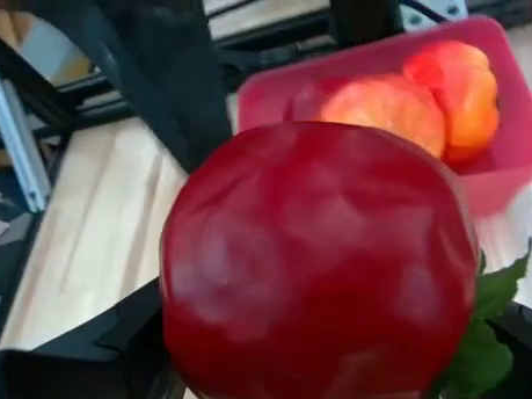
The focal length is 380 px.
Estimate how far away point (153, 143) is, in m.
0.413
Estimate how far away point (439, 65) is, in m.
0.232
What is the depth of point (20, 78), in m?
0.389
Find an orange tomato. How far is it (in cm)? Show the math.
Pixel: (451, 67)
Edges: (435, 44), (484, 149)
Size in pixels = √((484 - 435)² + (149 - 44)²) = 116 px
True size ≈ 7.4 cm
Distance from the camera = focal length · true size / size in pixels = 380 · 7.4 / 116 = 24.2 cm
